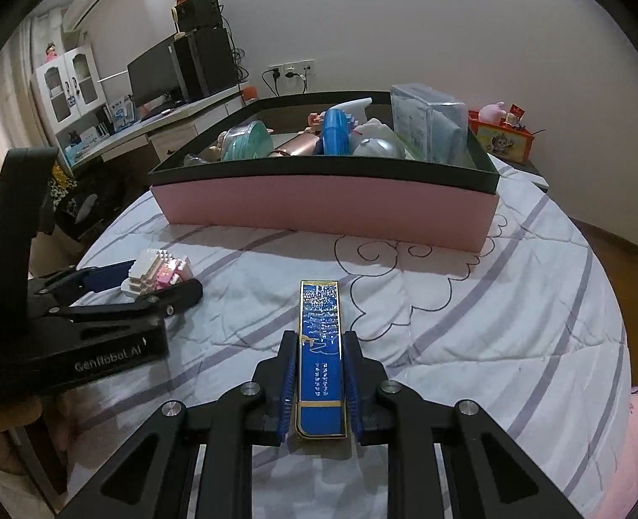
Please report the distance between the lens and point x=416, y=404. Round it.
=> 6 centimeters
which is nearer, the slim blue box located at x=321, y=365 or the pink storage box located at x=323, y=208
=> the slim blue box
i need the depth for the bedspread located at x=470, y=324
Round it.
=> 12 centimeters
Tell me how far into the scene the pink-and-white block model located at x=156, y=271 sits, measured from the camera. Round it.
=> 15 centimeters
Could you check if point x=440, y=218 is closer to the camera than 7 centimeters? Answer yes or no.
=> no
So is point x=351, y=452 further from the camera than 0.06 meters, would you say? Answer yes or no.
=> yes
